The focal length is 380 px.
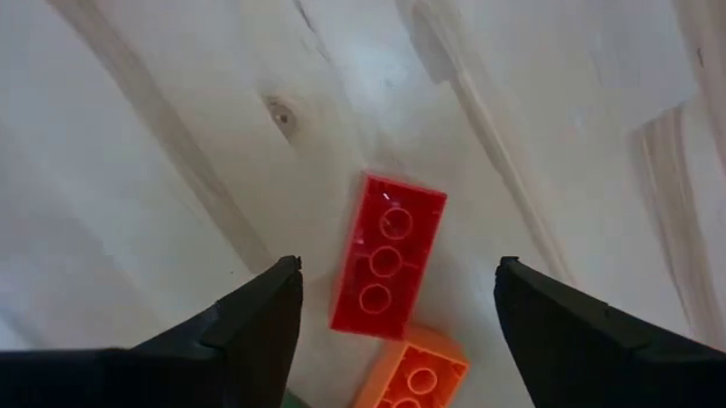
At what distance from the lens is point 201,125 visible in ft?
0.497

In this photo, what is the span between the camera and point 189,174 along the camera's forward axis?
0.155m

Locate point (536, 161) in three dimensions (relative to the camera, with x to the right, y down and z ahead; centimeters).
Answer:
(7.9, -1.9, 17.1)

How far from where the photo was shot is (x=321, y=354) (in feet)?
0.580

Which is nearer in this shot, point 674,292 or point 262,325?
point 262,325

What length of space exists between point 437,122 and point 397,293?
0.075 m

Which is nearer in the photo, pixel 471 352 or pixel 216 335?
pixel 216 335

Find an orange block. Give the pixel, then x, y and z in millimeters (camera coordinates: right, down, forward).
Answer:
(412, 376), at (21, 75, 161)

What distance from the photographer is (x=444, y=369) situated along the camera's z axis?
16.2 centimetres

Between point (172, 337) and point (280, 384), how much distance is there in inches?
1.24

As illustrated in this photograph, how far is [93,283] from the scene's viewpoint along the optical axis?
15.8cm

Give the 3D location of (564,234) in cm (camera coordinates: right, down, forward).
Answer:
(9.7, 1.5, 18.0)

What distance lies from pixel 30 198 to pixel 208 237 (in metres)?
0.069

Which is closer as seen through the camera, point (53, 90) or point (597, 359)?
point (597, 359)

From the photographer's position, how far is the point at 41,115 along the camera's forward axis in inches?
5.67

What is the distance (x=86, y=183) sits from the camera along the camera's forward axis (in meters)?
0.151

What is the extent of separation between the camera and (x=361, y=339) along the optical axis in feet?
0.583
